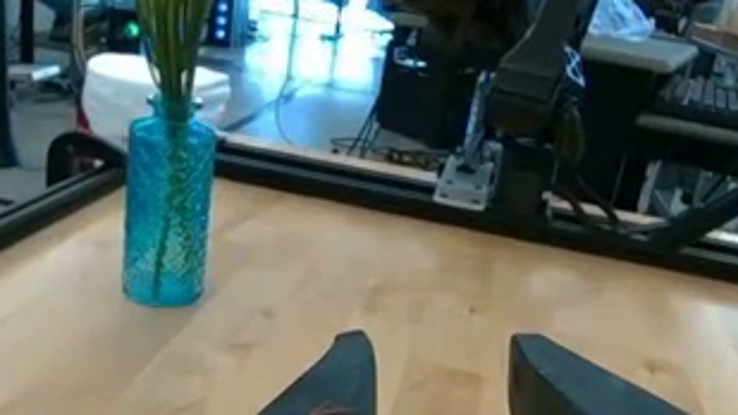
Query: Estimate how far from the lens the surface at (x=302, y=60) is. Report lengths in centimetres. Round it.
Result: Roughly 563 centimetres.
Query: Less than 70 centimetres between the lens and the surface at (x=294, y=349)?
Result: Yes.
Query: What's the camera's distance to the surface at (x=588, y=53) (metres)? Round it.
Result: Roughly 1.22 metres.
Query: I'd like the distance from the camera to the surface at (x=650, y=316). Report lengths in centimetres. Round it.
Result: Roughly 62 centimetres.
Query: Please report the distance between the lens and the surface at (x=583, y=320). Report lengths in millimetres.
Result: Roughly 599 millimetres.
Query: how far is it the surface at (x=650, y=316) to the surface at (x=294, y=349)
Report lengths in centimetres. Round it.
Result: Roughly 31 centimetres.
